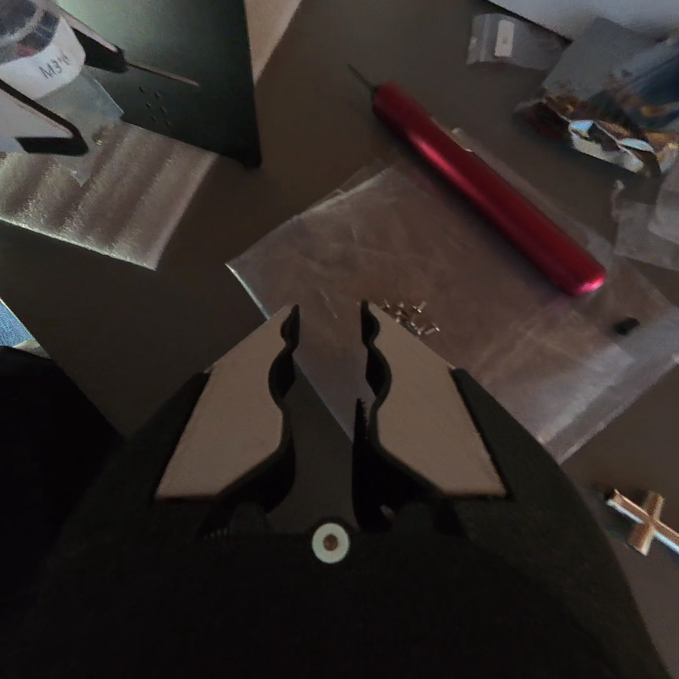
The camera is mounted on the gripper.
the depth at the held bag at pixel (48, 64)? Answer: 9.2 centimetres
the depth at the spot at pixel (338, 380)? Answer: 16.4 centimetres
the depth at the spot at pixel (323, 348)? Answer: 16.9 centimetres
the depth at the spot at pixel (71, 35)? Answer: 9.7 centimetres
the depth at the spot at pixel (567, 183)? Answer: 18.9 centimetres
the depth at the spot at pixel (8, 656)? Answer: 14.6 centimetres
